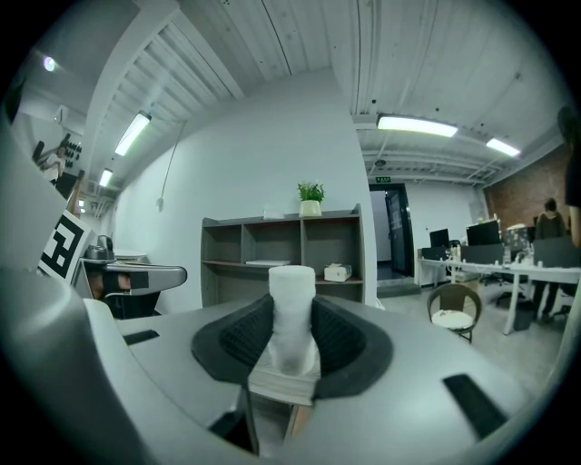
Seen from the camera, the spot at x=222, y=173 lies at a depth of 89 centimeters.
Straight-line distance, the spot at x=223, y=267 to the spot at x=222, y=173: 66 centimeters.
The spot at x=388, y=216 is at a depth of 324 centimeters.
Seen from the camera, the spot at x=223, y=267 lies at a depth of 79 centimeters.
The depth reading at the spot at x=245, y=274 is 74 centimeters.
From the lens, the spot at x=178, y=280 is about 13 centimeters away.
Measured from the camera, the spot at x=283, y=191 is 75 centimeters away.
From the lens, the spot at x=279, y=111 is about 85 centimeters away.
